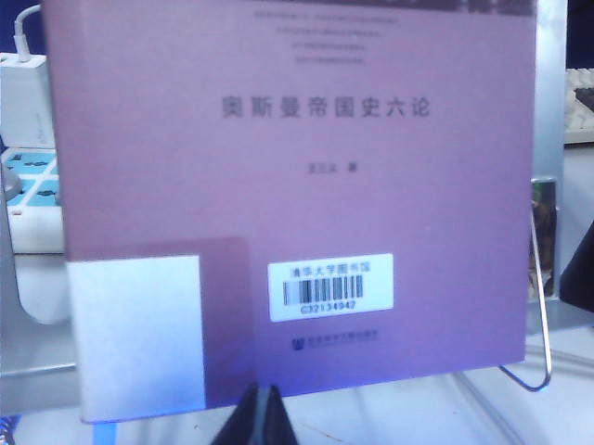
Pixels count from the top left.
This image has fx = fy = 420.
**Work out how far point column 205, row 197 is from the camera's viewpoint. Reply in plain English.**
Point column 205, row 197 lies at roughly 12.0 centimeters from the camera.

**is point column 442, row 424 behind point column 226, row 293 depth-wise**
yes

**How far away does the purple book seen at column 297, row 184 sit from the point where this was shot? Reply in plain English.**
In this image, the depth of the purple book seen at column 297, row 184 is roughly 12.6 centimeters.

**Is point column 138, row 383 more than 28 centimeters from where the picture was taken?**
no

